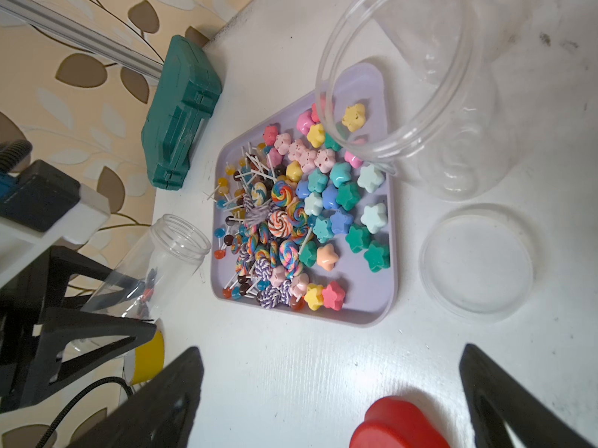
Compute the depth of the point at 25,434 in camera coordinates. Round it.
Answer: Roughly 64 cm.
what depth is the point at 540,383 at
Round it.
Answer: Looks like 13 cm.
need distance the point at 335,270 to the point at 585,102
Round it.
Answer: Straight line: 20 cm.
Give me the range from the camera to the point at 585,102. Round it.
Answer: Approximately 12 cm.
